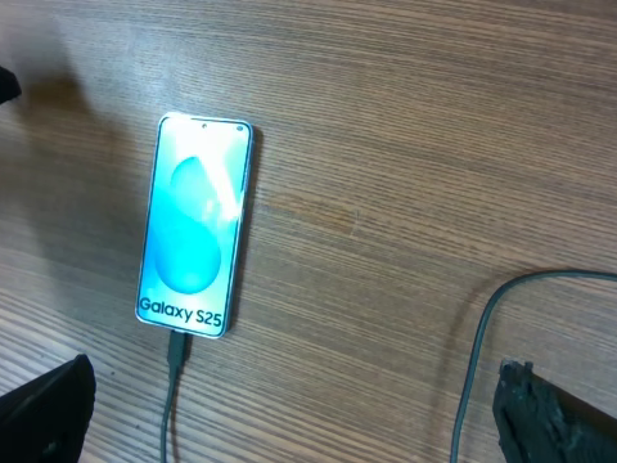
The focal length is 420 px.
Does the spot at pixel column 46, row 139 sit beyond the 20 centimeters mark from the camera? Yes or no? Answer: Yes
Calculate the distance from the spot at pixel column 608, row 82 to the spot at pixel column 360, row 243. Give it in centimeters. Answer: Roughly 16.9 centimeters
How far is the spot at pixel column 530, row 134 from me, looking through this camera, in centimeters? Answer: Roughly 24.9 centimeters
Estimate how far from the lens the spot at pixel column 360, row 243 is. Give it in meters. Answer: Roughly 0.268 meters
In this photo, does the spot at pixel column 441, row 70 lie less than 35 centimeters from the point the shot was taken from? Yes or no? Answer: Yes
